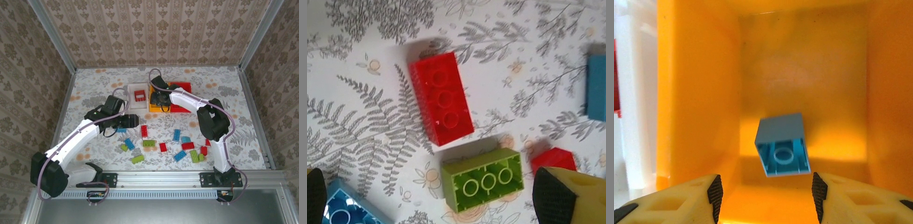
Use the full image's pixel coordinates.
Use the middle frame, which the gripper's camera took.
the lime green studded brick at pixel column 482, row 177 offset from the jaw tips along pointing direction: 101 millimetres
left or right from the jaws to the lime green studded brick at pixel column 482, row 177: Right
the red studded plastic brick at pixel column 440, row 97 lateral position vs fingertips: Right by 10 millimetres
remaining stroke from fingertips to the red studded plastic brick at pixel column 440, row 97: 117 millimetres
